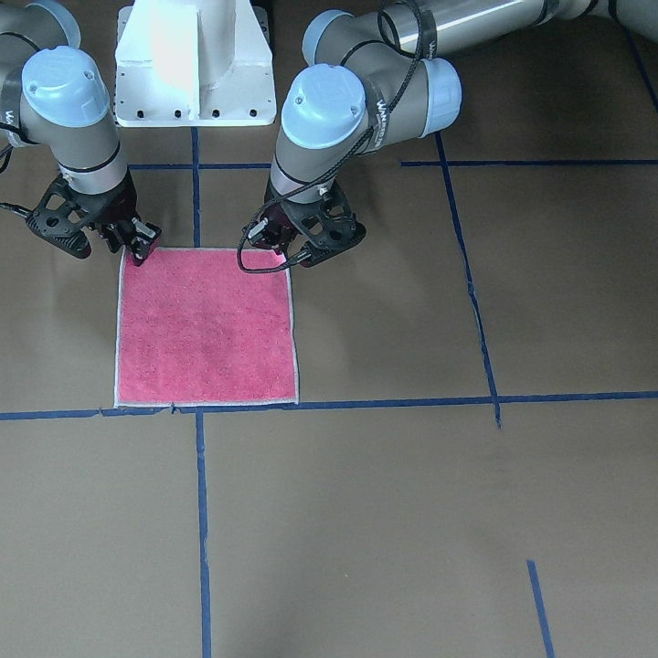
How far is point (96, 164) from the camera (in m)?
0.691
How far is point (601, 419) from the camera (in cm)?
84.8
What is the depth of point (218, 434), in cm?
81.8
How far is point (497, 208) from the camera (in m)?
0.983
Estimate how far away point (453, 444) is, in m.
0.823
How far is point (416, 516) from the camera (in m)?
0.787
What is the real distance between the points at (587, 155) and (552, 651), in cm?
75.4
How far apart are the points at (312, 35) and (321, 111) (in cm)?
22.1
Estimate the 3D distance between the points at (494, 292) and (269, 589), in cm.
52.3
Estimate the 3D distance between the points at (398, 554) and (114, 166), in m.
0.568
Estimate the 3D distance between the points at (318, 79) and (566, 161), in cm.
61.2
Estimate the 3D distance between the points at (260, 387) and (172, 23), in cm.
55.8
